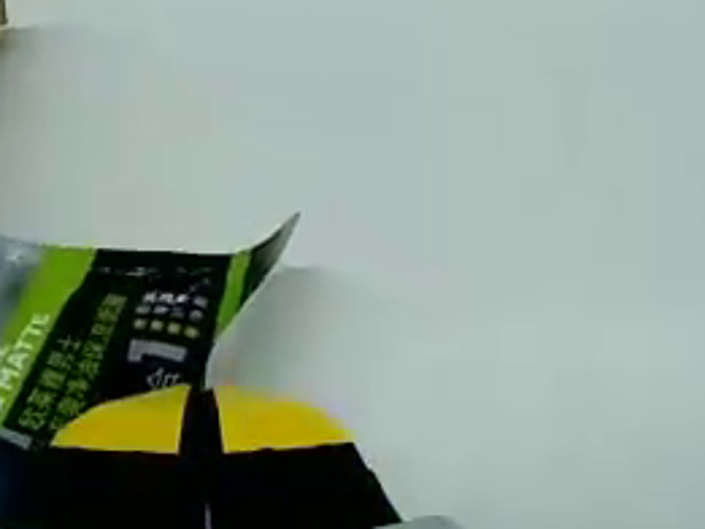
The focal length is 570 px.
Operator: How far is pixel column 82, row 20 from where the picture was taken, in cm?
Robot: Approx. 24.4 cm.
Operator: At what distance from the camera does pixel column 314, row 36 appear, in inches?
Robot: Approx. 9.0 in.
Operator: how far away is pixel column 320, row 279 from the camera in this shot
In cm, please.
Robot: Approx. 17.8 cm.
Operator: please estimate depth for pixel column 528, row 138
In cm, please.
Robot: Approx. 20.1 cm.
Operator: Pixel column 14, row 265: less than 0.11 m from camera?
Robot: No.
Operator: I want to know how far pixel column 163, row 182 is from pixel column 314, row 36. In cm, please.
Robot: Approx. 9.2 cm.
